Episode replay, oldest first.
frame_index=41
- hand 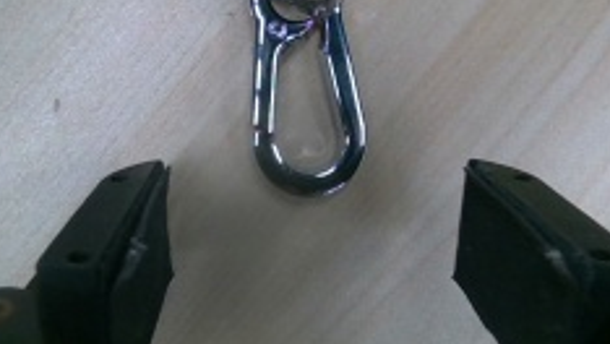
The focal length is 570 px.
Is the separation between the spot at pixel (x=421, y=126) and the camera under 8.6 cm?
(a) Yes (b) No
b
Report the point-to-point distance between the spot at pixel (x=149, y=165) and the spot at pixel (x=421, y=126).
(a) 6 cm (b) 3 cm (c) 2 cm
a
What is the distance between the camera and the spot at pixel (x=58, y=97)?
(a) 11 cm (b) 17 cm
a
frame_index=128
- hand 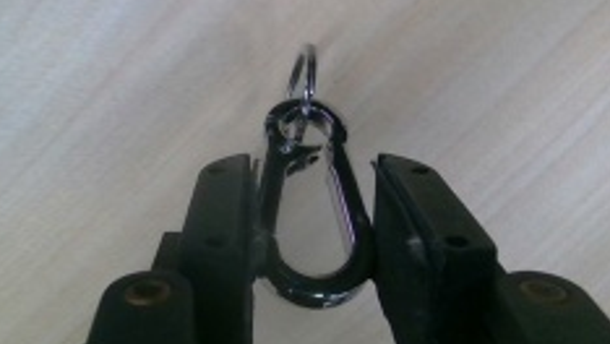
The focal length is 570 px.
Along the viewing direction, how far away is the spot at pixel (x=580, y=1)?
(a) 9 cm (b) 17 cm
b
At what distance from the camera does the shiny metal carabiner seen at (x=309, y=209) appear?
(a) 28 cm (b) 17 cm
b
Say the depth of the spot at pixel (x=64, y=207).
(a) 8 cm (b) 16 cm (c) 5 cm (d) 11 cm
b
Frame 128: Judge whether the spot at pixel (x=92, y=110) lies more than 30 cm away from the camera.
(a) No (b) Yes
a
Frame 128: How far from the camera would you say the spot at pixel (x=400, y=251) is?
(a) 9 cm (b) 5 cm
a
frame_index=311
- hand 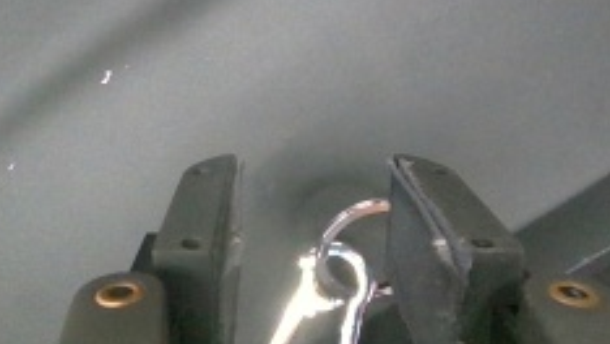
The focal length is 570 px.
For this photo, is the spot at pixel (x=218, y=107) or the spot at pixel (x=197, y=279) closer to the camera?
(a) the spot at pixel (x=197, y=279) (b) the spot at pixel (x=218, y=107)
a
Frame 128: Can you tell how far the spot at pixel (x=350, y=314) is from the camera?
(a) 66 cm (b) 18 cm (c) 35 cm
b
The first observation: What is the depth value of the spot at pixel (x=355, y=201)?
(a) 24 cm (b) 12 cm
b
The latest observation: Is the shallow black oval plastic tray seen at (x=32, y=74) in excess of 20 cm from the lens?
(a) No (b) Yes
a
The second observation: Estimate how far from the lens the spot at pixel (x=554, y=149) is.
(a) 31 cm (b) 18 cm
b
